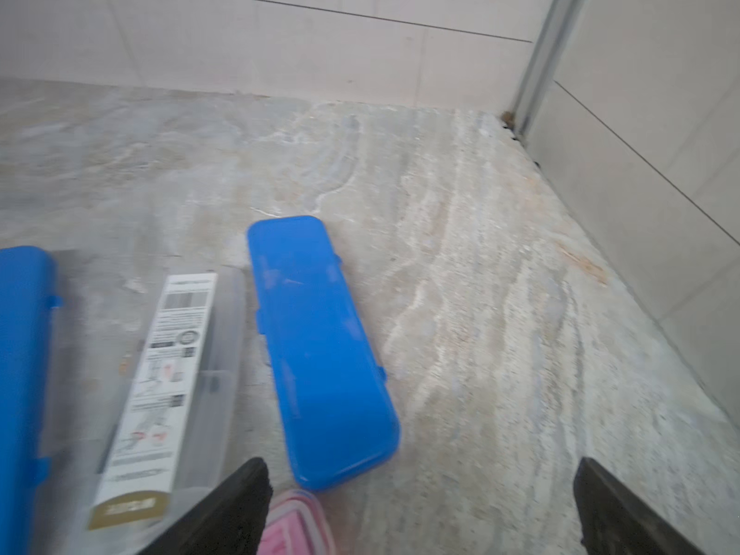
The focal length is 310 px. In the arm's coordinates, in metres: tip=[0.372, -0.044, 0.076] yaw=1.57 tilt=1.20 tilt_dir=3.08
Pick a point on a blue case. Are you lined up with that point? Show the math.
Blue case: pixel (322, 350)
Where the gripper would land if lowered straight down: (397, 510)
Offset right in the picture ≈ -0.046 m
Offset up in the picture ≈ 0.064 m
Picture right, in the arm's axes = (cos(yaw), sin(yaw)) = (cos(1.57), sin(1.57)) = (0.001, 1.000)
Picture up, in the arm's axes = (-sin(yaw), cos(yaw)) = (-1.000, 0.001)
Move = offset right × picture right + offset up × picture up = -0.046 × (0.001, 1.000) + 0.064 × (-1.000, 0.001) = (-0.064, -0.046) m
New position = tip + move = (0.372, -0.044) + (-0.064, -0.046) = (0.308, -0.090) m
Distance to move = √((-0.064)² + (-0.046)²) = 0.079 m
Lined up (within 0.02 m)? 0.079 ≥ 0.02, so no
